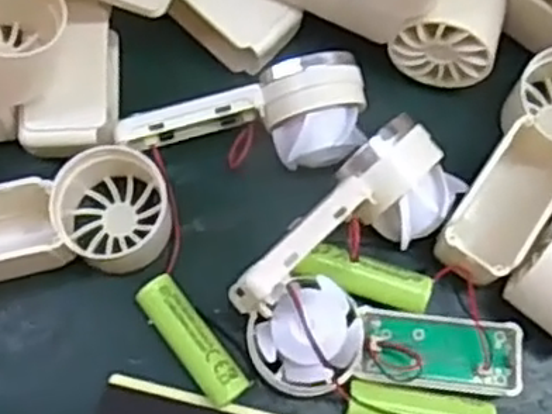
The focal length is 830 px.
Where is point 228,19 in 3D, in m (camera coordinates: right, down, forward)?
(-0.018, -0.073, 0.316)

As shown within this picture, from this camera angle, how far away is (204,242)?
319 millimetres

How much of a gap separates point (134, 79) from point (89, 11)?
3.7 cm

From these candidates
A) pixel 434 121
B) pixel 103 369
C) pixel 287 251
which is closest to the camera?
pixel 287 251

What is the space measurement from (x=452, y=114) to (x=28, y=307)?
180 millimetres

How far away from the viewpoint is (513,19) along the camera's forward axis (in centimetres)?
32.3

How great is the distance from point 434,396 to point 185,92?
15.0cm

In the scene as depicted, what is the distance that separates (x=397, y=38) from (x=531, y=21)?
0.174 ft

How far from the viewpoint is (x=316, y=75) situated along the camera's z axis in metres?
0.305

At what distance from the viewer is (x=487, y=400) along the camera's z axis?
0.973ft

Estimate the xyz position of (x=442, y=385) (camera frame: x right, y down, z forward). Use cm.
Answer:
(5.7, 6.1, 29.8)

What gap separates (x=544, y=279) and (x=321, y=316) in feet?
0.248

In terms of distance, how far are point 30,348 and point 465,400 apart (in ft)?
0.509

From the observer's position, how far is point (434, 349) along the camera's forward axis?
303 millimetres

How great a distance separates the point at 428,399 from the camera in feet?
0.973

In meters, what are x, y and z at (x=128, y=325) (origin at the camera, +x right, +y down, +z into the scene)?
(-0.054, 0.043, 0.310)

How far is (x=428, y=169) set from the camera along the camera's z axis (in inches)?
11.69

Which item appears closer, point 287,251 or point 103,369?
point 287,251

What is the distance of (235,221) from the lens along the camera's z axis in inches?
12.68

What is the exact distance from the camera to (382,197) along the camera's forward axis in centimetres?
29.1

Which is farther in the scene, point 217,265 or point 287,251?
point 217,265

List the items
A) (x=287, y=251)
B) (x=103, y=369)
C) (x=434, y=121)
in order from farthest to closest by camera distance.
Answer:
(x=434, y=121) > (x=103, y=369) > (x=287, y=251)
